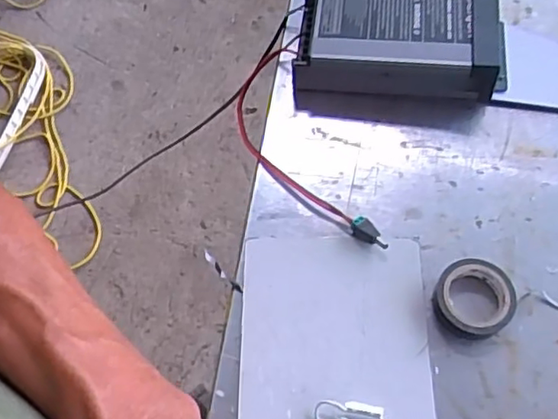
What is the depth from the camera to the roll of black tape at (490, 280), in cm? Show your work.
Edges: (431, 300), (517, 300)
Actual span across the view ≈ 6.4 cm
Apparent span = 517 - 431 = 86 px
Focal length ≈ 610 px
Distance = focal length × actual span / apparent span = 610 × 6.4 / 86 = 45.4 cm
